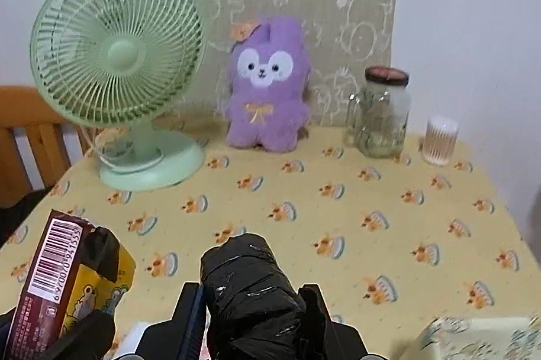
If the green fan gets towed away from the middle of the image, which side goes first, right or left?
Left
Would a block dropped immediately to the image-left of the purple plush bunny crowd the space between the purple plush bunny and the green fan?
Yes
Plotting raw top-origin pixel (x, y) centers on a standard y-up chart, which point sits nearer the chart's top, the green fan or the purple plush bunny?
The purple plush bunny
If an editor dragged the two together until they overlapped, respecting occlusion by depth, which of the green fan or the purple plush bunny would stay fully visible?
The green fan
